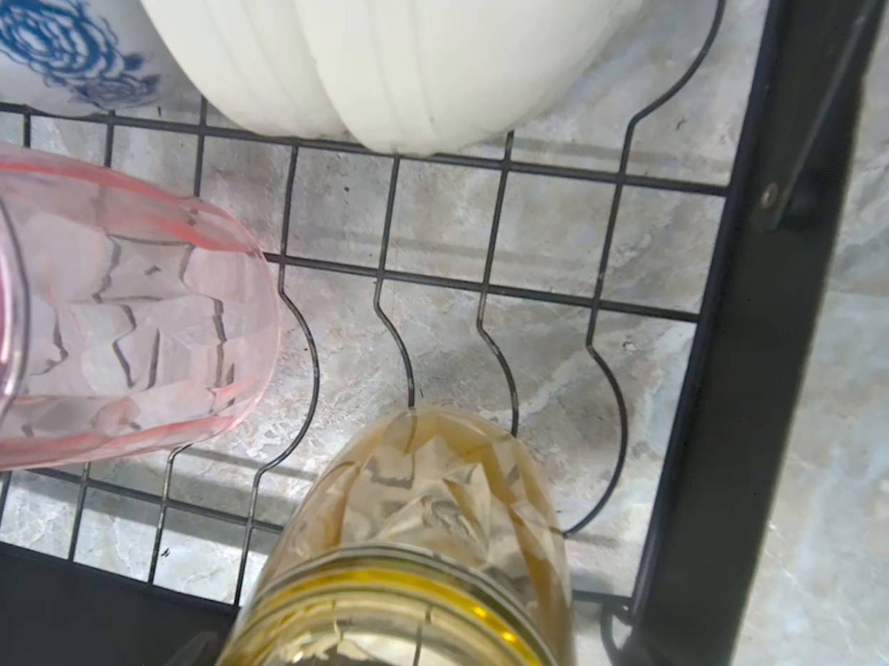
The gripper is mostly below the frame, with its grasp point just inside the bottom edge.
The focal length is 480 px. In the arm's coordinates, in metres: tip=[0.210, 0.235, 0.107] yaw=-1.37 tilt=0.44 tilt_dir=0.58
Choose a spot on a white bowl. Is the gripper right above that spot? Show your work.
White bowl: at (221, 8)
Where the gripper would land: (413, 662)
Error right in the image ≈ -0.036 m
Error up in the image ≈ 0.120 m
Image right, in the arm's axes = (cos(yaw), sin(yaw)) = (cos(-1.37), sin(-1.37)) = (0.199, -0.980)
Image up, in the arm's axes = (-sin(yaw), cos(yaw)) = (0.980, 0.199)
Move = error right × image right + error up × image up = -0.036 × (0.199, -0.980) + 0.120 × (0.980, 0.199) = (0.110, 0.059) m
Target = tip + move = (0.210, 0.235) + (0.110, 0.059) = (0.320, 0.294) m
Length of the move = √(0.110² + 0.059²) = 0.125 m
Lined up (within 0.02 m)? 0.125 ≥ 0.02, so no
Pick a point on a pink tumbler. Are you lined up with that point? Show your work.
Pink tumbler: at (22, 310)
Where the gripper would land: (413, 662)
Error right in the image ≈ -0.069 m
Error up in the image ≈ 0.065 m
Image right, in the arm's axes = (cos(yaw), sin(yaw)) = (cos(-1.37), sin(-1.37)) = (0.199, -0.980)
Image up, in the arm's axes = (-sin(yaw), cos(yaw)) = (0.980, 0.199)
Move = error right × image right + error up × image up = -0.069 × (0.199, -0.980) + 0.065 × (0.980, 0.199) = (0.050, 0.081) m
Target = tip + move = (0.210, 0.235) + (0.050, 0.081) = (0.260, 0.316) m
Length of the move = √(0.050² + 0.081²) = 0.095 m
Lined up (within 0.02 m)? 0.095 ≥ 0.02, so no
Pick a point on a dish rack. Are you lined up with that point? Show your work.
Dish rack: at (36, 615)
Where the gripper would land: (413, 662)
Error right in the image ≈ -0.137 m
Error up in the image ≈ -0.024 m, after correcting for the viewing angle (in raw pixels, the point is above the landing spot)
Image right, in the arm's axes = (cos(yaw), sin(yaw)) = (cos(-1.37), sin(-1.37)) = (0.199, -0.980)
Image up, in the arm's axes = (-sin(yaw), cos(yaw)) = (0.980, 0.199)
Move = error right × image right + error up × image up = -0.137 × (0.199, -0.980) + (-0.024) × (0.980, 0.199) = (-0.051, 0.129) m
Target = tip + move = (0.210, 0.235) + (-0.051, 0.129) = (0.159, 0.364) m
Length of the move = √((-0.051)² + 0.129²) = 0.139 m
Lined up (within 0.02 m)? 0.139 ≥ 0.02, so no
